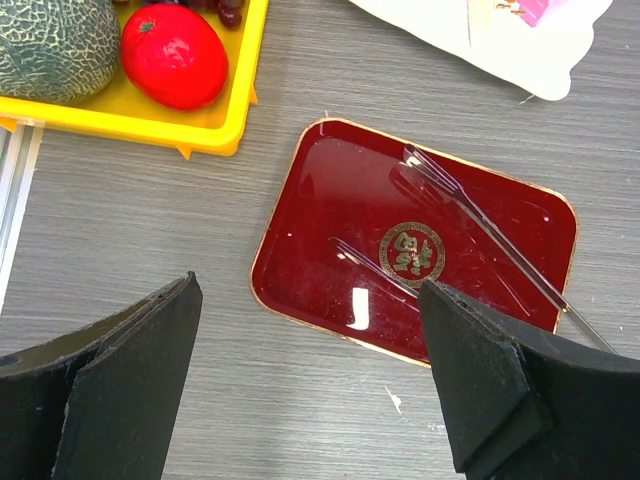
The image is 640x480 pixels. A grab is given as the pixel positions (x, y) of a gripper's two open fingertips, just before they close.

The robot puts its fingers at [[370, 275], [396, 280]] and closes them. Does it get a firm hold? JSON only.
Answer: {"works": false, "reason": "too_narrow"}

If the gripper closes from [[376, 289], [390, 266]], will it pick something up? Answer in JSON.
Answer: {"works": true}

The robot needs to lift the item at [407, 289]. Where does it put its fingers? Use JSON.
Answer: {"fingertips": [[371, 290], [388, 263]]}

